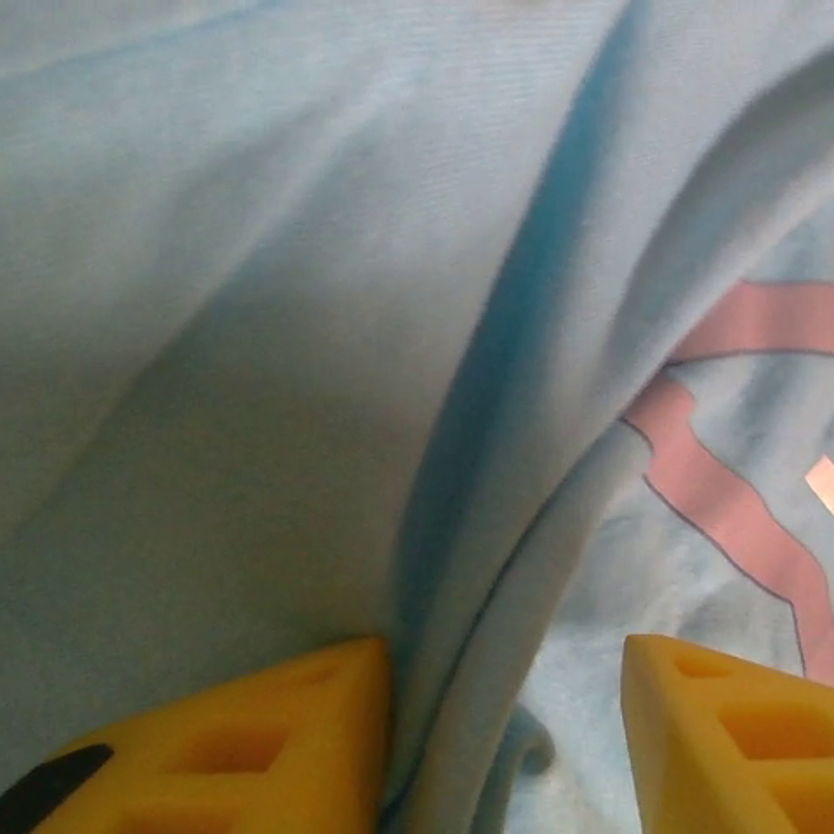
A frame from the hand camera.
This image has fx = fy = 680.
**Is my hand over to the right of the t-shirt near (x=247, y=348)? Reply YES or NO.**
YES

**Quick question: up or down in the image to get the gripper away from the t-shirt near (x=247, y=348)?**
down

